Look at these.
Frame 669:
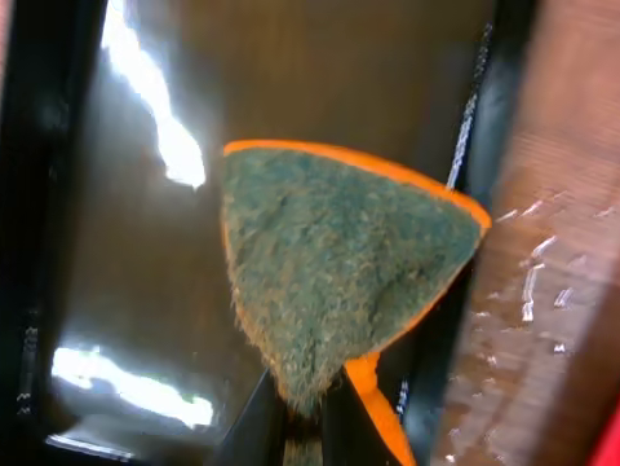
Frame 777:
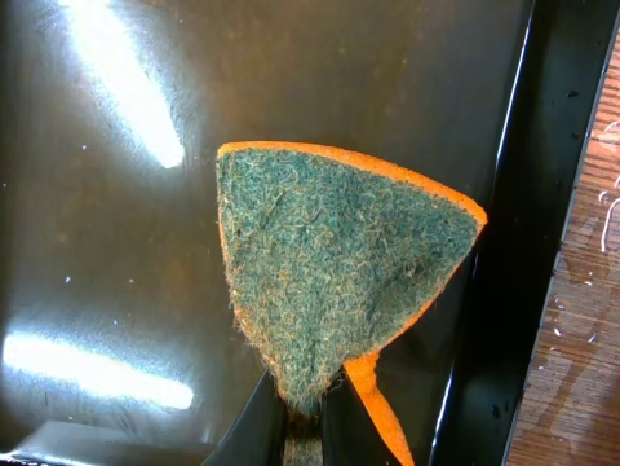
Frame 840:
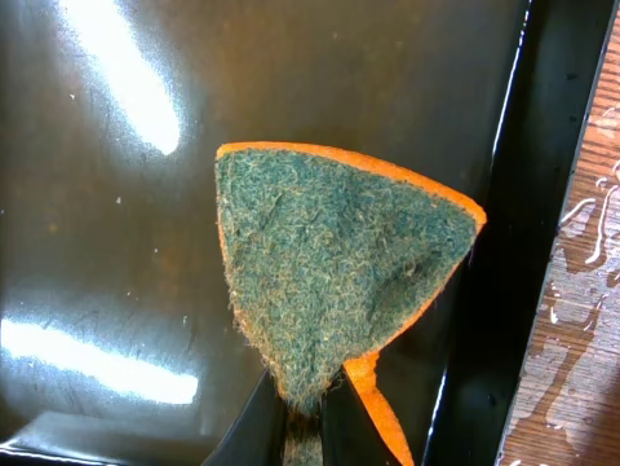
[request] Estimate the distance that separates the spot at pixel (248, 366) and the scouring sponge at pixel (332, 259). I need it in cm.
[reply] Straight line: 8.6 cm.
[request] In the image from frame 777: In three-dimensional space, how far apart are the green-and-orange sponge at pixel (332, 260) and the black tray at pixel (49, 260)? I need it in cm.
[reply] 11.3 cm
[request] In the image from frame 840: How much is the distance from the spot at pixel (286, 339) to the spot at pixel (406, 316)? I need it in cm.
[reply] I get 2.4 cm.
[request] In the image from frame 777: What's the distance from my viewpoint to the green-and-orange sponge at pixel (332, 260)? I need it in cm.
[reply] Looks like 8.1 cm.
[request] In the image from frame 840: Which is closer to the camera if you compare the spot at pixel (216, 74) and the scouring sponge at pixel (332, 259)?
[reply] The scouring sponge at pixel (332, 259) is nearer.
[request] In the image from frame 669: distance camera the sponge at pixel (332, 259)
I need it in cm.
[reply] Around 7.9 cm.
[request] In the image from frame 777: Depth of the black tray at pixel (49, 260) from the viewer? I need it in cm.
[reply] Estimated at 14.3 cm.
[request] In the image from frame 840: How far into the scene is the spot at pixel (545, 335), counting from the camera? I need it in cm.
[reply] Estimated at 15.3 cm.
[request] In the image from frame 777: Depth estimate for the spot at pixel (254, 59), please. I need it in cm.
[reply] Estimated at 13.2 cm.
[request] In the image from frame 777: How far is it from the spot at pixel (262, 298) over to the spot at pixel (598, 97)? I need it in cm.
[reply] 9.0 cm
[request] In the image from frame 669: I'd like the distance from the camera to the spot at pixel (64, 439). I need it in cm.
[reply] The camera is 19.7 cm from the spot at pixel (64, 439).
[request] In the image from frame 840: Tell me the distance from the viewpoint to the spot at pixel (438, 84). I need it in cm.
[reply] Estimated at 13.2 cm.
